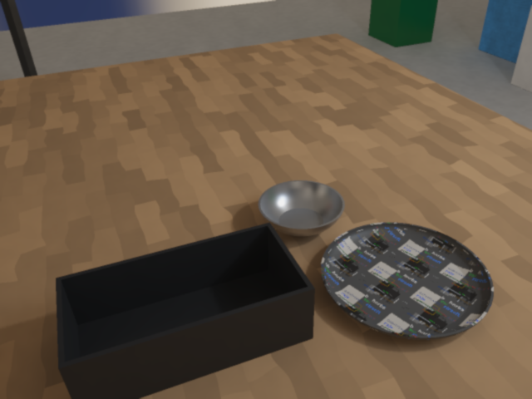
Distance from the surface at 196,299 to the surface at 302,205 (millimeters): 233
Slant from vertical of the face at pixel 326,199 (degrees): 36
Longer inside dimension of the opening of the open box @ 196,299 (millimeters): 233
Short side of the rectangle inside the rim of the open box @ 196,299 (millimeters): 111
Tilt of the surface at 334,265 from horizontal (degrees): 24
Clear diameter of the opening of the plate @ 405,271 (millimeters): 194
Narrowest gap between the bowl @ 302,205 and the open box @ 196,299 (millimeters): 46
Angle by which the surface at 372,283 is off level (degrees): 0
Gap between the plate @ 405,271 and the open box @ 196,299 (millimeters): 38
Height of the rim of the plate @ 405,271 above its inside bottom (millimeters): 15
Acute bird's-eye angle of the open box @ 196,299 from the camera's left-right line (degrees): 21
